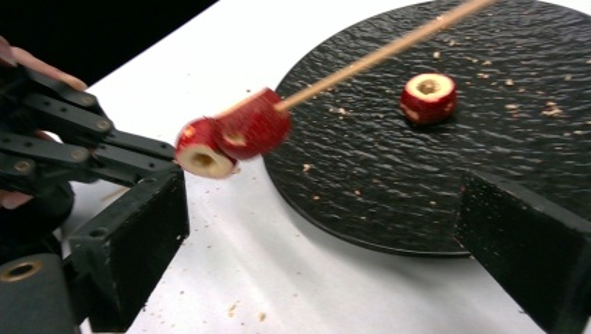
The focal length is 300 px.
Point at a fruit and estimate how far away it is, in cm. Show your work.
Location: (430, 95)
Endpoints: (428, 74), (428, 124)
Span in the image = 124 - 74 = 50 px
True span ≈ 3.1 cm
Depth = focal length × true span / span in the image = 300 × 3.1 / 50 = 18.6 cm
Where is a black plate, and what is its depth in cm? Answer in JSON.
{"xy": [374, 192], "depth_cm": 16.3}
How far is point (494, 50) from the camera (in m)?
0.196
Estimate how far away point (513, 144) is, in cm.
15.5
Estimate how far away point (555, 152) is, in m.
0.142
